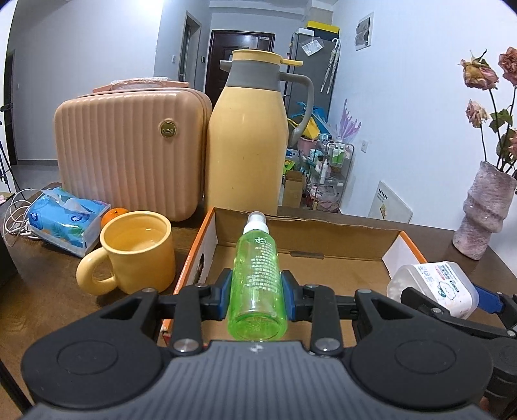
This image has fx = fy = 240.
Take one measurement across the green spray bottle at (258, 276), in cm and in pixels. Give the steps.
True size ≈ 2.8 cm
Edges: (232, 276), (280, 276)
Size in the image = 280 - 232 = 48 px
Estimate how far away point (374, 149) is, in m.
1.509
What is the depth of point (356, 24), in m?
1.688
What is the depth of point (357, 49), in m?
1.742
